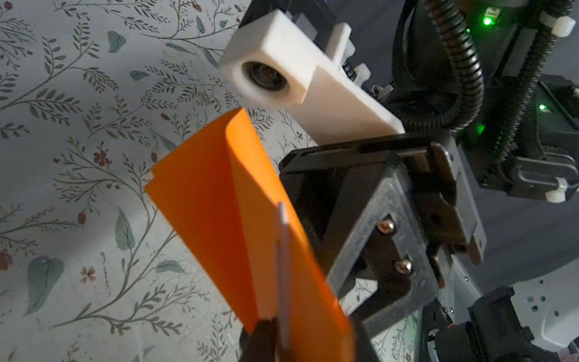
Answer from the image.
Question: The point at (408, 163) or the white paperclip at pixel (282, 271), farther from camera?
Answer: The point at (408, 163) is farther.

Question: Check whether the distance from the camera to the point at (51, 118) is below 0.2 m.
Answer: no

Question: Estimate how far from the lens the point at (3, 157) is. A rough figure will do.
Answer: Somewhere near 0.26 m.

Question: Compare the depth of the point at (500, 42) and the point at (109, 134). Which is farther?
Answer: The point at (109, 134) is further away.

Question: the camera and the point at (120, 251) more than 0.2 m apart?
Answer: yes

